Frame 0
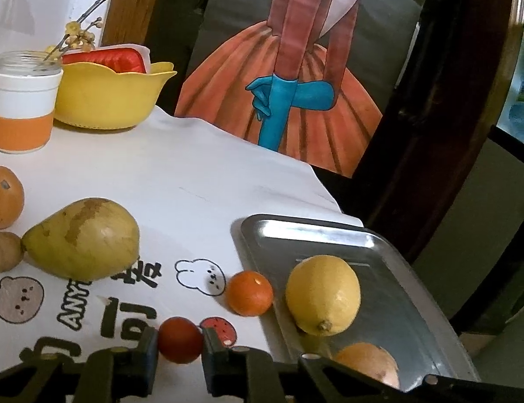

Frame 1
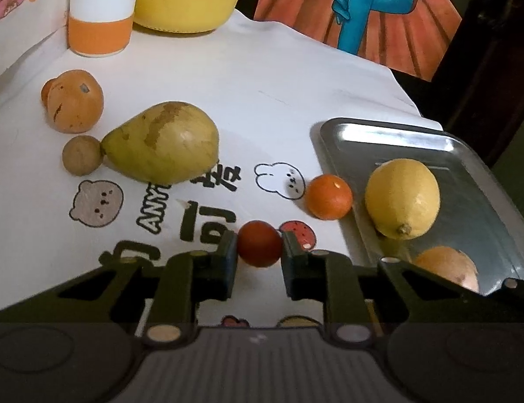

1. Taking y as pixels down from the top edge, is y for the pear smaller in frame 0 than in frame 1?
no
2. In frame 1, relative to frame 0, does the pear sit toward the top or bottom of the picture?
top
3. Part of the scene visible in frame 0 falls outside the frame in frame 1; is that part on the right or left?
right
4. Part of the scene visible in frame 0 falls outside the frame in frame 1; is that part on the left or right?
right
